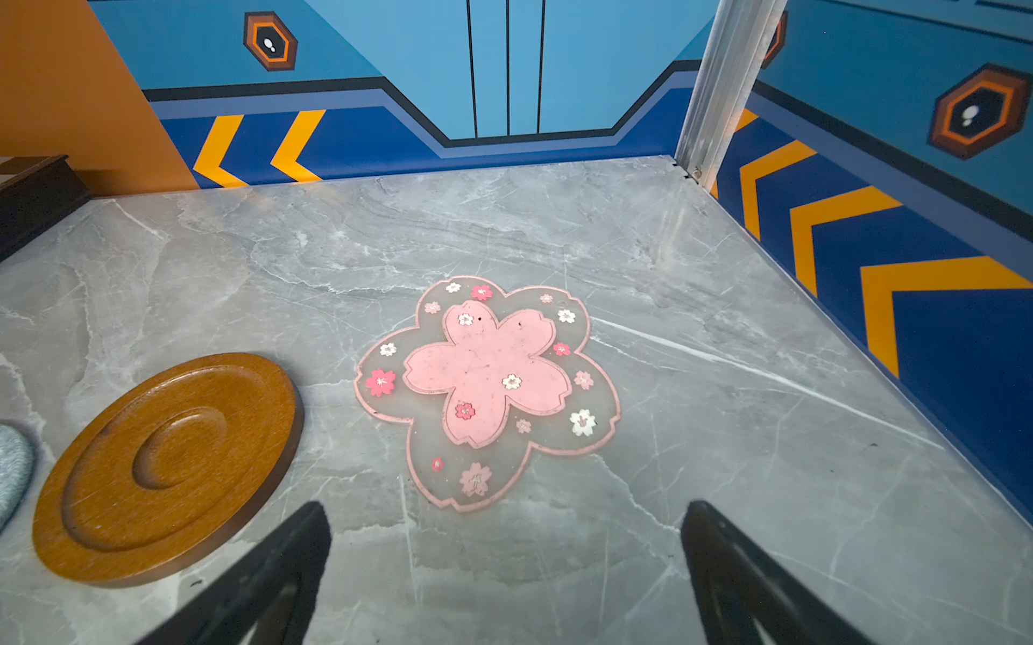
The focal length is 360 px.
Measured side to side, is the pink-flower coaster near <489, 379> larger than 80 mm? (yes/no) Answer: yes
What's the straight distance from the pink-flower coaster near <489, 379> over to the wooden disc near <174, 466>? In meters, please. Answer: 0.168 m
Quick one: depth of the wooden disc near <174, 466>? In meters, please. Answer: 0.186 m
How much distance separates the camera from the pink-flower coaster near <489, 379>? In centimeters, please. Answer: 21.9 cm
